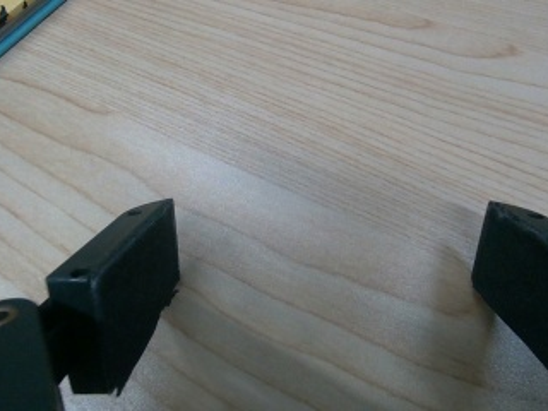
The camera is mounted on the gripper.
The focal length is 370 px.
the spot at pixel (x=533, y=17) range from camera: 15 centimeters
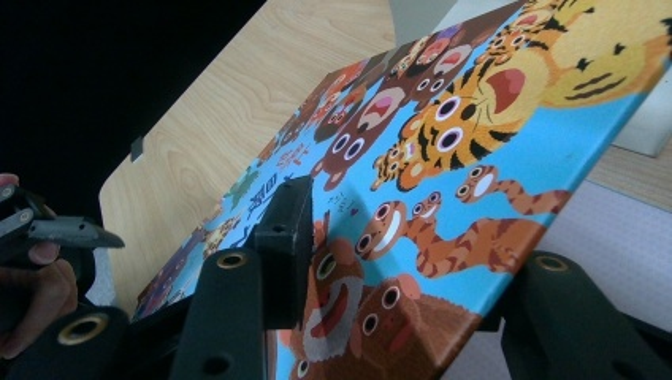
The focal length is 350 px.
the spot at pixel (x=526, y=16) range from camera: 10 centimeters
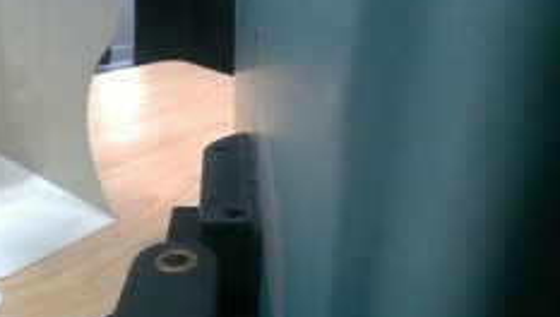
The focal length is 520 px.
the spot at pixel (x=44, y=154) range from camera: 34 centimeters
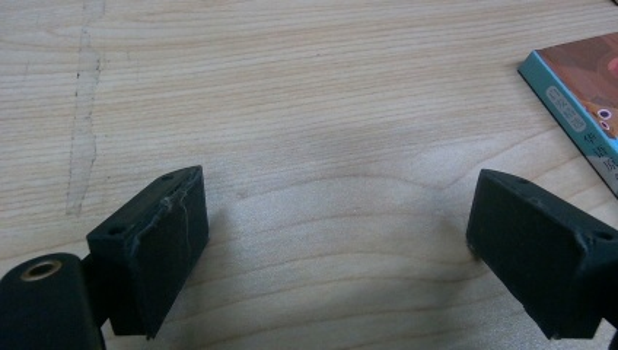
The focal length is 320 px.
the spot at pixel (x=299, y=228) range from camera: 10 centimeters
